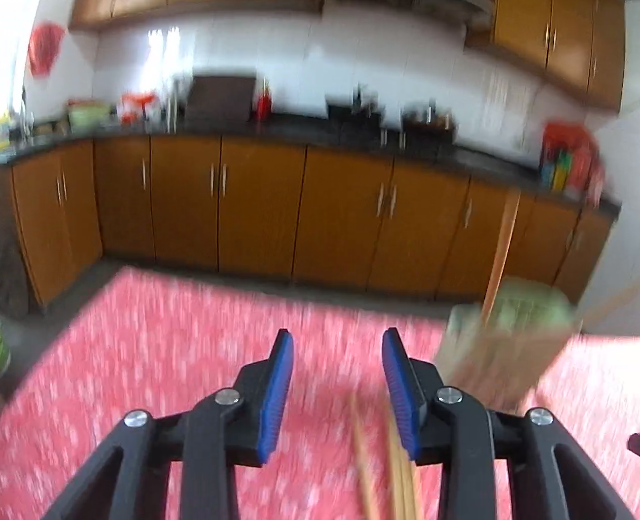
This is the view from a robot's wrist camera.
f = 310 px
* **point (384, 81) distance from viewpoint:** 156.5 cm
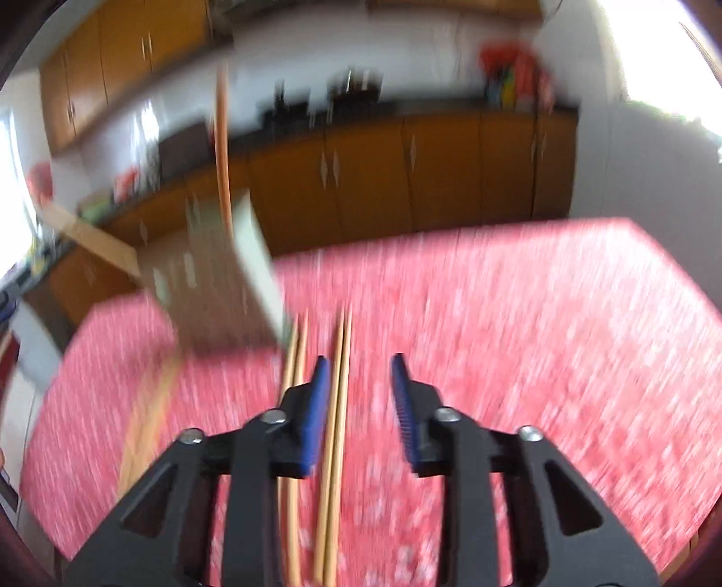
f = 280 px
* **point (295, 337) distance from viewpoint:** 29.1 cm
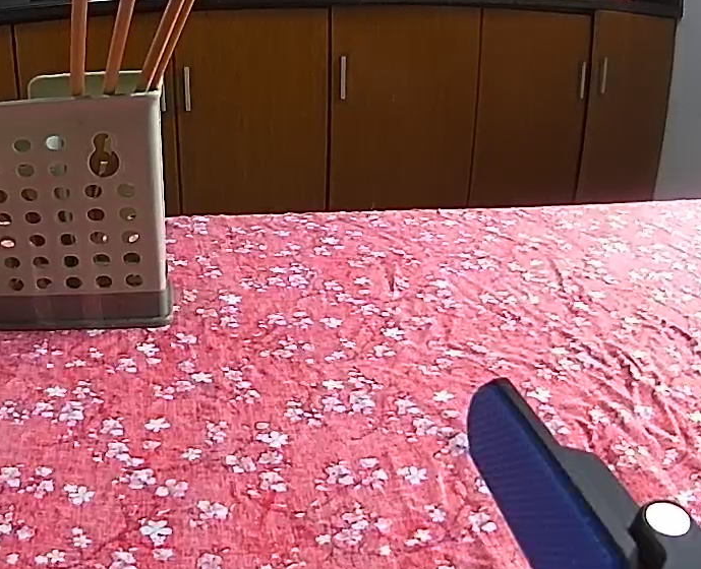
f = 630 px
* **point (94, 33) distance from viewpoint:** 124.0 cm
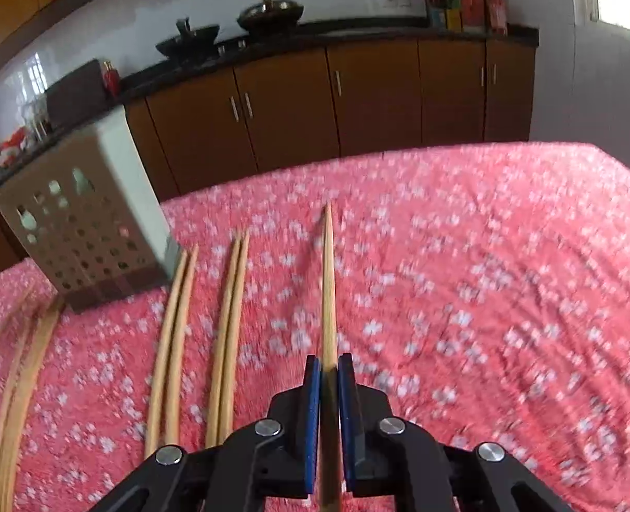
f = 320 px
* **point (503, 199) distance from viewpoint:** 27.3 cm
